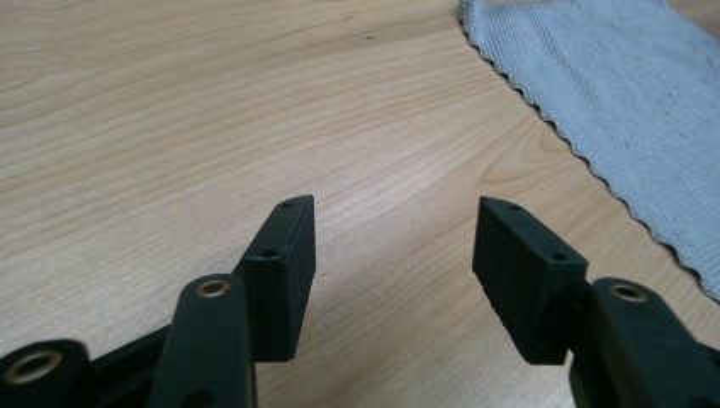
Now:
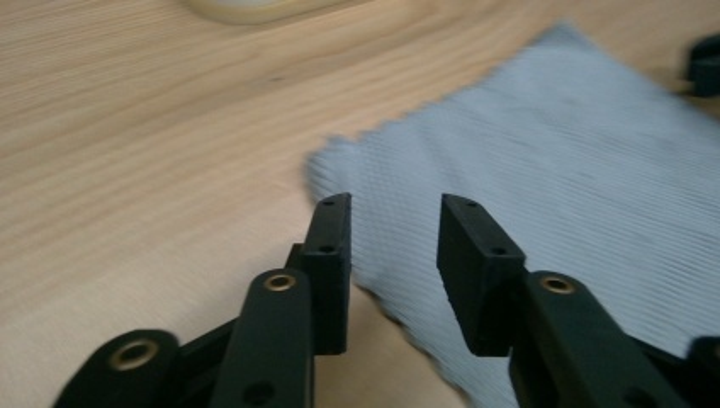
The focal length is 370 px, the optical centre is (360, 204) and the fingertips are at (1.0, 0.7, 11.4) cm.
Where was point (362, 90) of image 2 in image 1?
[442, 54]
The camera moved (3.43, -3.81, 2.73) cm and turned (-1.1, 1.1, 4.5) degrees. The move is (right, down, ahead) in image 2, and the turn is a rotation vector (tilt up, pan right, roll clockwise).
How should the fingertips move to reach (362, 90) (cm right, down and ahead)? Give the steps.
In image 1: (442, 54)
Lens distortion: small
Without the rotation = (442, 54) rotated by (1.1, -1.1, -4.5) degrees = (423, 41)
Shift in x = 423 − 362 = 61 px
Pixels from centre = 423 − 360 = 63 px
Depth = (focal length × move right − pixels from centre × move ahead) ÷ shift = (370 × 3.43 − 63 × 2.73) ÷ 61 = (1269.1 − 171.99) ÷ 61 = 1097.11 ÷ 61 = 18.0 cm
Right of the camera = (x − centre x) × depth ÷ focal length = (362 − 360) × 18.0 ÷ 370 = 0.1 cm
Down from the camera = (y − centre y) × depth ÷ focal length = (90 − 204) × 18.0 ÷ 370 = -5.5 cm
From the fingertips = (right, down, depth) − fingertips = (0.1, -5.5, 18.0) − (1.0, 0.7, 11.4) = (-0.9, -6.2, 6.6) cm
Between the fingers? no
